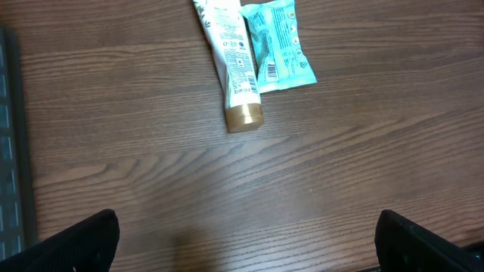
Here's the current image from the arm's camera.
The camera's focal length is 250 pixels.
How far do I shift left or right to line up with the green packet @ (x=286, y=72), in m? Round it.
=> 0.06 meters to the right
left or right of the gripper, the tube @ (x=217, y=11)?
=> left
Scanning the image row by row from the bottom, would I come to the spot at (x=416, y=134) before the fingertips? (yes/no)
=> no
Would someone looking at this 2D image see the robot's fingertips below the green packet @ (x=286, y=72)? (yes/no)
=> yes
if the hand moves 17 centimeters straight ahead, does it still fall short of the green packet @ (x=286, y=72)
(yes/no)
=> yes
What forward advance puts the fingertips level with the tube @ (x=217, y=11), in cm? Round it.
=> 30 centimeters
